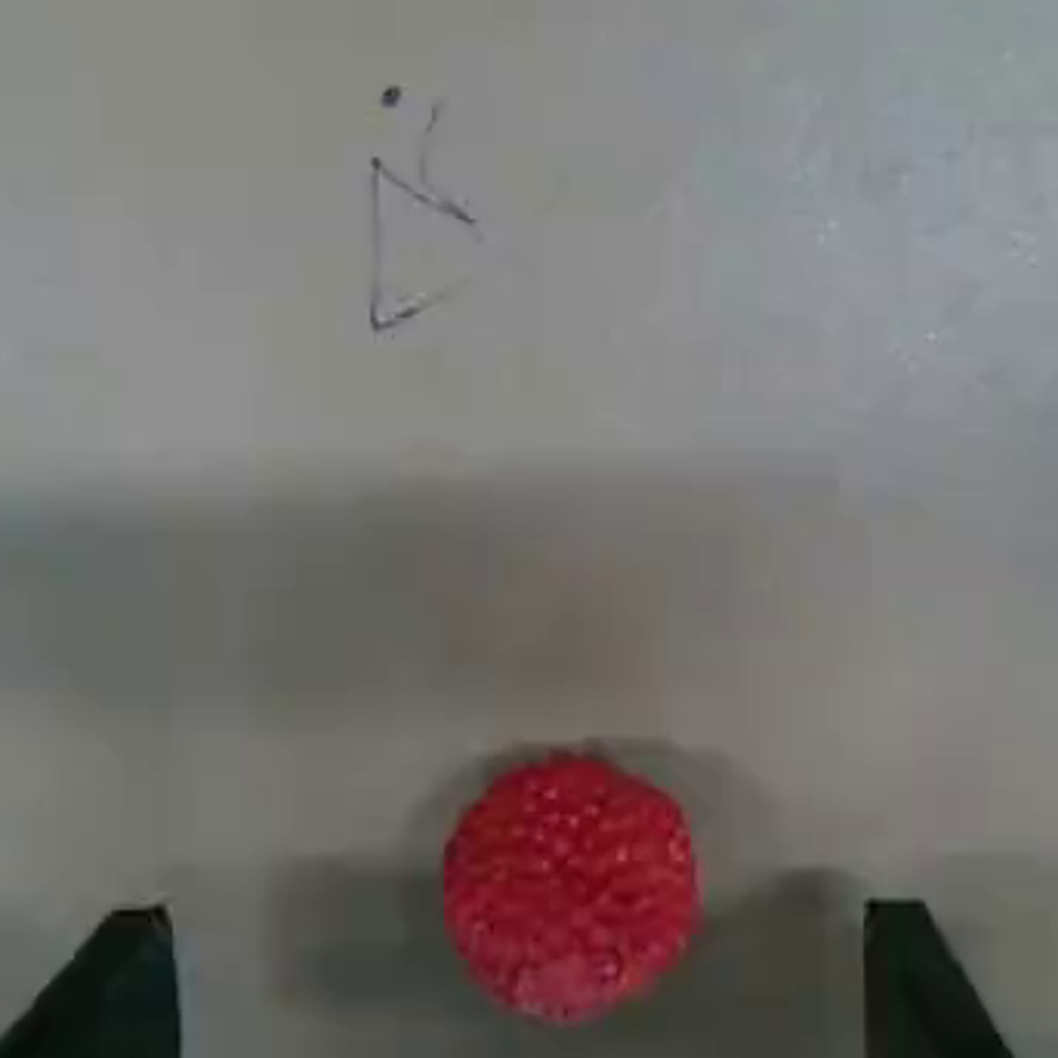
The tiny strawberry seen at (x=572, y=880) is roughly 32 mm across.
